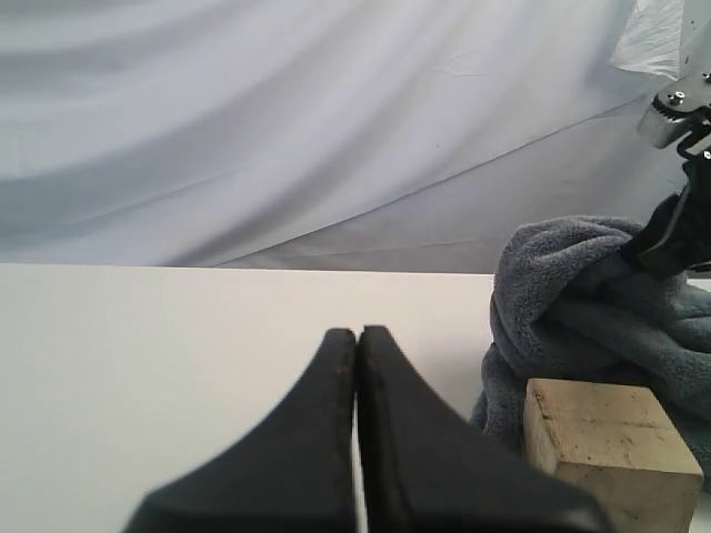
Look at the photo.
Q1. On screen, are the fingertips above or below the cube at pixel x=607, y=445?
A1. In the picture, the fingertips are above the cube at pixel x=607, y=445.

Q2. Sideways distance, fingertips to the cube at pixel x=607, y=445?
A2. That's 9.0 cm right.

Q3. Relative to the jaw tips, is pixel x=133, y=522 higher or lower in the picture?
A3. Pixel x=133, y=522 is lower in the picture.

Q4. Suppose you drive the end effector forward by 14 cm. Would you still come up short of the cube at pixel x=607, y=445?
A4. No

